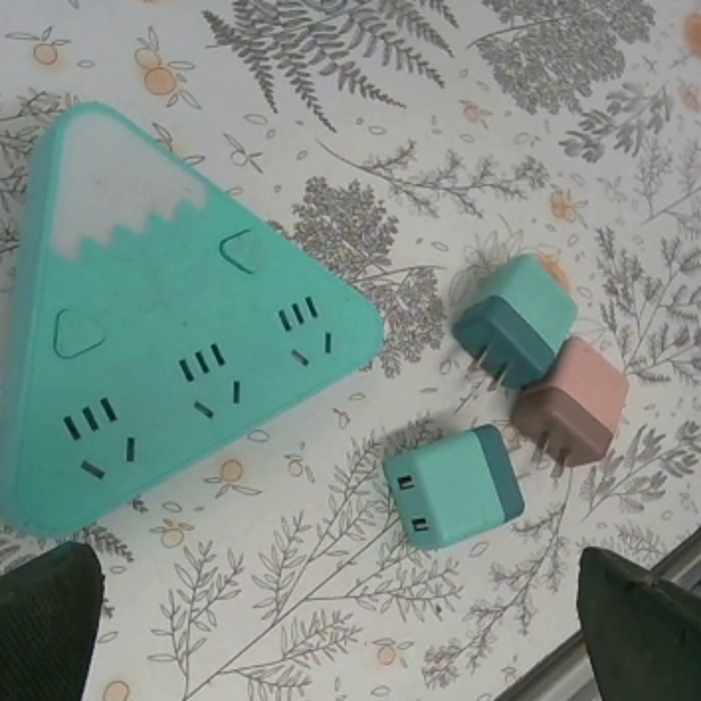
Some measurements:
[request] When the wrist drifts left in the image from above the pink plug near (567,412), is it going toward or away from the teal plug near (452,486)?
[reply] toward
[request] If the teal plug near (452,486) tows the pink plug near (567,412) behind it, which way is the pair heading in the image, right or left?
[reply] left
